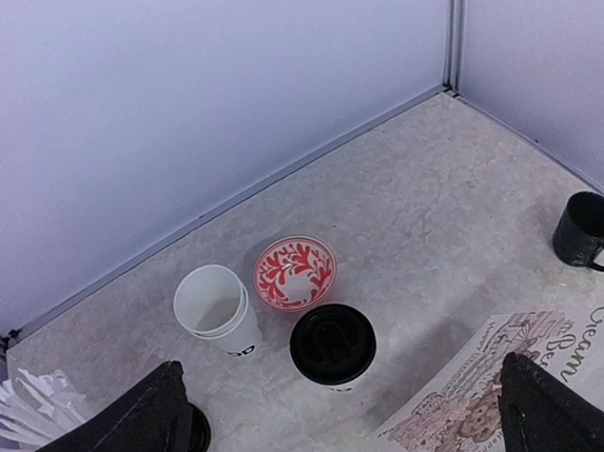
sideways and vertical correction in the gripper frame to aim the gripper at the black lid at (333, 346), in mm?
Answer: 5 left, 198 down
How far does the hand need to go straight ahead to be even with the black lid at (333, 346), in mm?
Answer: 189
